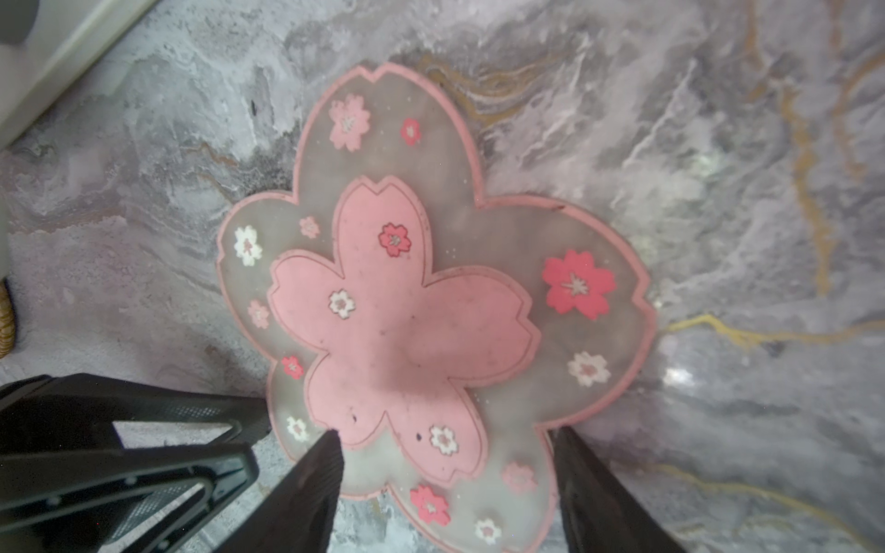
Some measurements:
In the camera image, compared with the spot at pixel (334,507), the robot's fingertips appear higher.
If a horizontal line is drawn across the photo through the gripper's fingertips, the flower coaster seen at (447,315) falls above it.
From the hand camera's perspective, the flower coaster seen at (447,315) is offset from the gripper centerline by 3.0 centimeters up.
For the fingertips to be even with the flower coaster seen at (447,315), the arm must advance 2.1 centimeters.
